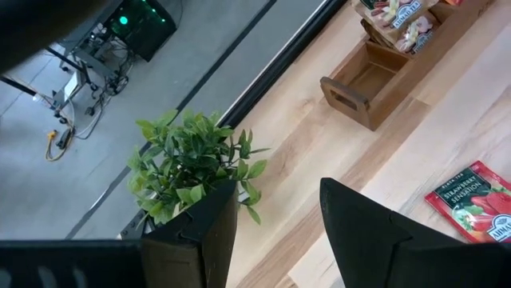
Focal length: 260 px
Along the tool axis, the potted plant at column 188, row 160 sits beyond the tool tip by 179 millimetres.
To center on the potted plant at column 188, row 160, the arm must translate left.
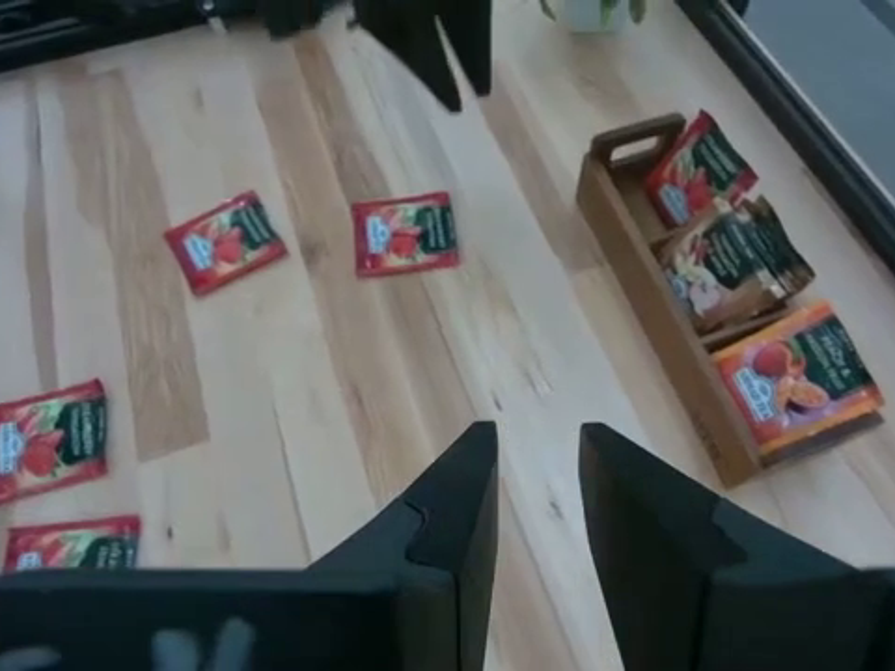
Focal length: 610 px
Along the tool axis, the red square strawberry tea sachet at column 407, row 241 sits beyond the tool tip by 352 millimetres.
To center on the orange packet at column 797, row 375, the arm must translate right.
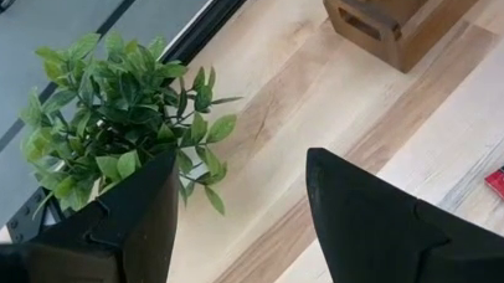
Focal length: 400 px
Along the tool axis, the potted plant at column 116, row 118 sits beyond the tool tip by 179 millimetres.
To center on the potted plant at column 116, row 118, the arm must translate left.
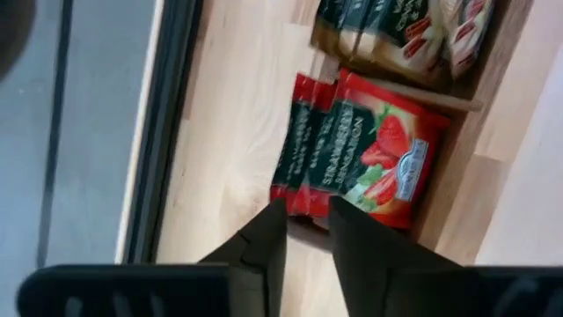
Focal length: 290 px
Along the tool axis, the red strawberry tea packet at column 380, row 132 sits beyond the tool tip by 28 millimetres.
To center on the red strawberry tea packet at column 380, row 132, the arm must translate right.
